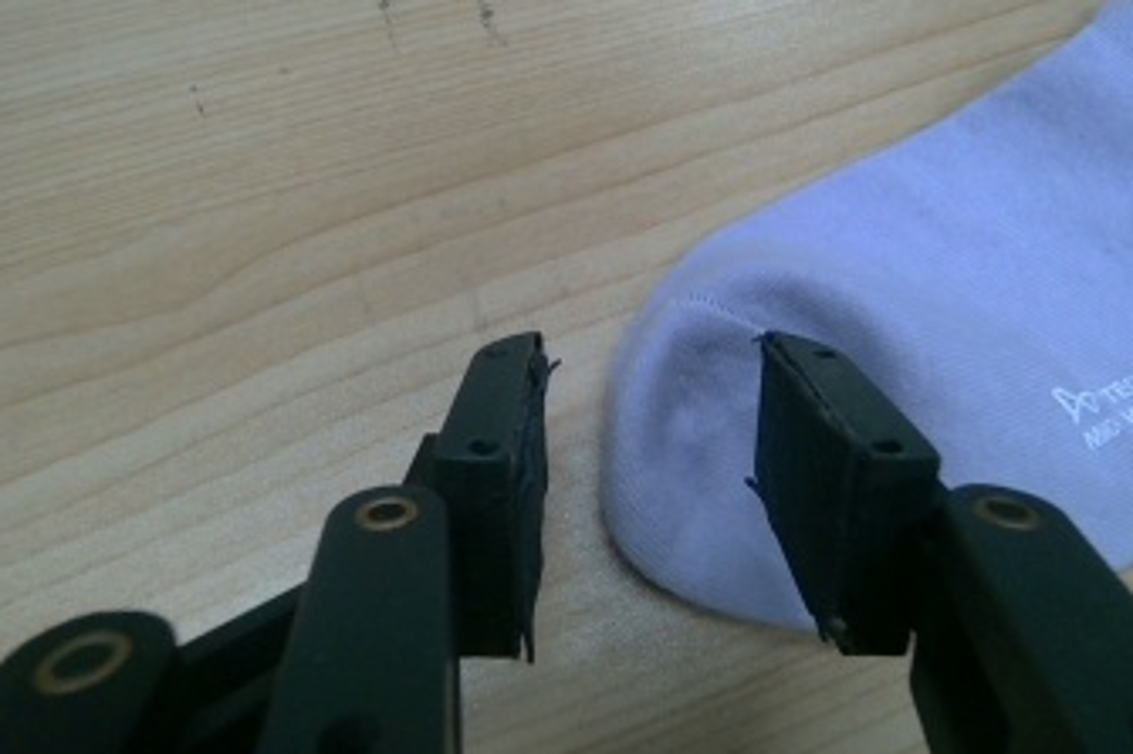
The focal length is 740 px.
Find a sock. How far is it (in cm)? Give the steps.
Location: (1039, 262)
Edges: (881, 152), (1121, 564)
Apparent size = sqrt((1121 - 881)**2 + (564 - 152)**2) = 477 px
Physical size ~ 8.2 cm
Depth = focal length * physical size / apparent size = 740 * 8.2 / 477 = 12.7 cm
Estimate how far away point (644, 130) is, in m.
0.150
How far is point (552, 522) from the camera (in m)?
0.119
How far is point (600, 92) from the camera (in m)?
0.153
